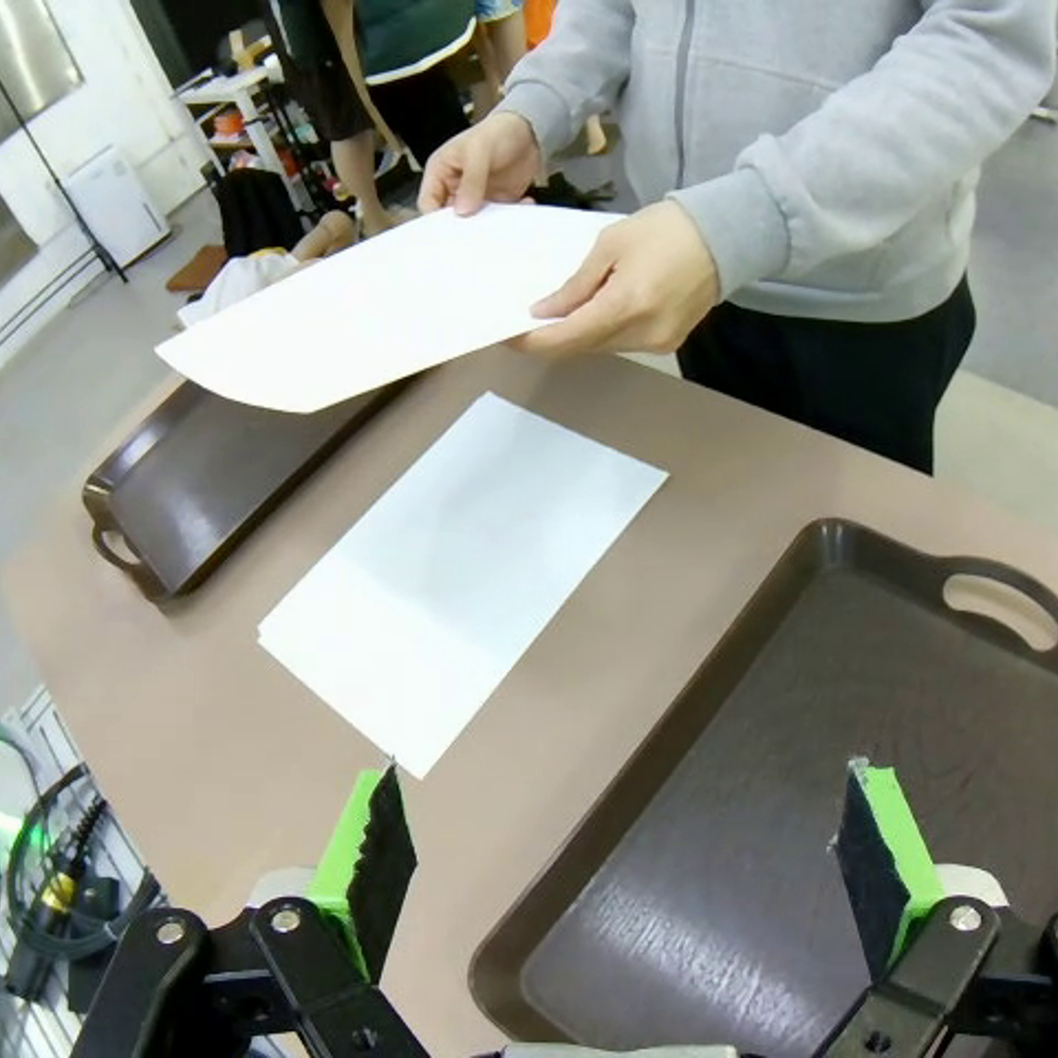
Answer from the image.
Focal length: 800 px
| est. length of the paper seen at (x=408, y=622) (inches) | 12 |
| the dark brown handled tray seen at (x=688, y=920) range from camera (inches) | 17 |
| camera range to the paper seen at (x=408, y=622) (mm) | 589 |
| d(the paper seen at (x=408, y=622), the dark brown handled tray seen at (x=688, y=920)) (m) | 0.31 |
